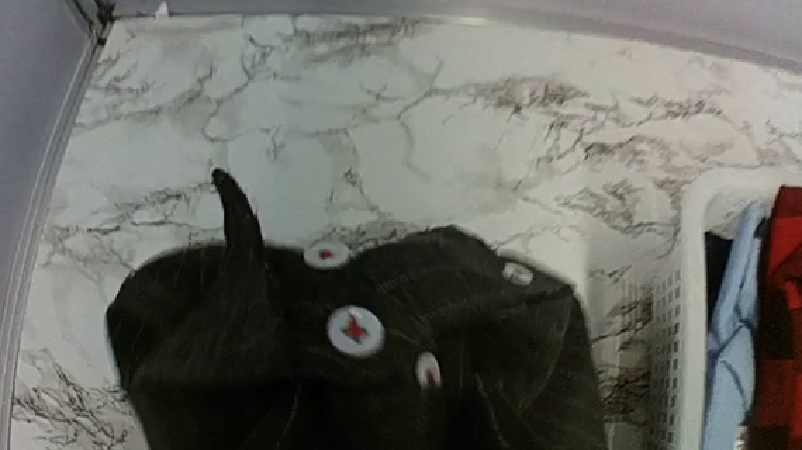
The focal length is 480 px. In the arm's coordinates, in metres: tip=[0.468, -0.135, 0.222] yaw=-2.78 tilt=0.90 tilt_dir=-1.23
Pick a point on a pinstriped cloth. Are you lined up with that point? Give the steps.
Pinstriped cloth: at (289, 431)
Going straight down, the gripper lands at: (386, 392)
Gap right in the picture ~ -0.017 m
Gap up in the picture ~ -0.003 m
Picture right, in the arm's axes = (cos(yaw), sin(yaw)) = (cos(-2.78), sin(-2.78)) = (-0.935, -0.354)
Picture up, in the arm's axes = (-sin(yaw), cos(yaw)) = (0.354, -0.935)
Move = gap right * picture right + gap up * picture up = -0.017 * (-0.935, -0.354) + (-0.003) * (0.354, -0.935) = (0.015, 0.009) m
New position = tip + move = (0.468, -0.135) + (0.015, 0.009) = (0.483, -0.126) m
Length of the move = sqrt(0.015**2 + 0.009**2) = 0.017 m
Lined up (within 0.02 m)? 0.017 < 0.02, so yes
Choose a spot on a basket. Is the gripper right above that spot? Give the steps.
Basket: at (714, 200)
Going straight down, the gripper lands at: (386, 392)
Gap right in the picture ~ 0.179 m
Gap up in the picture ~ 0.082 m
Picture right, in the arm's axes = (cos(yaw), sin(yaw)) = (cos(-2.78), sin(-2.78)) = (-0.935, -0.354)
Picture up, in the arm's axes = (-sin(yaw), cos(yaw)) = (0.354, -0.935)
Move = gap right * picture right + gap up * picture up = 0.179 * (-0.935, -0.354) + 0.082 * (0.354, -0.935) = (-0.138, -0.140) m
New position = tip + move = (0.468, -0.135) + (-0.138, -0.140) = (0.330, -0.275) m
Length of the move = sqrt((-0.138)**2 + (-0.140)**2) = 0.197 m
Lined up (within 0.02 m)? 0.197 >= 0.02, so no
